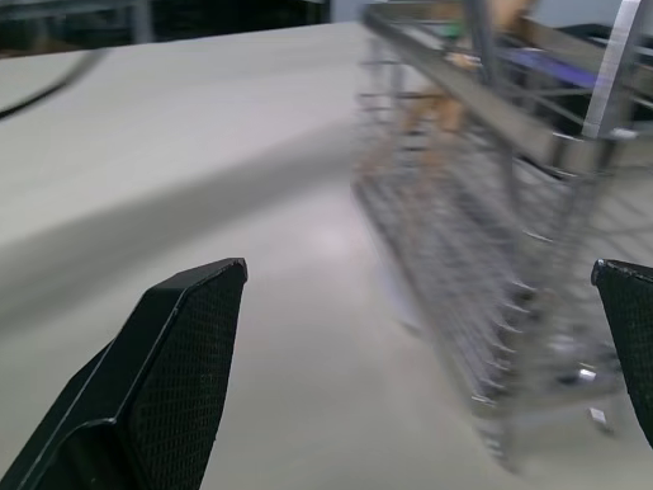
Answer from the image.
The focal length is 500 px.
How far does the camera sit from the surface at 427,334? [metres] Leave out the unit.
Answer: 0.270
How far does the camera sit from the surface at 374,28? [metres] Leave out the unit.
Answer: 0.272
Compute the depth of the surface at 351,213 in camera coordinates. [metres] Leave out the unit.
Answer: 0.382
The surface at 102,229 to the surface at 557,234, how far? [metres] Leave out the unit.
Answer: 0.297
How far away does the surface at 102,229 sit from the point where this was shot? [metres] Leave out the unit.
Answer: 0.349
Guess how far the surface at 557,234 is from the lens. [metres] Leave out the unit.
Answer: 0.164
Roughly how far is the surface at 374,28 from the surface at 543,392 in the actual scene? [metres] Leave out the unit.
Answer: 0.204
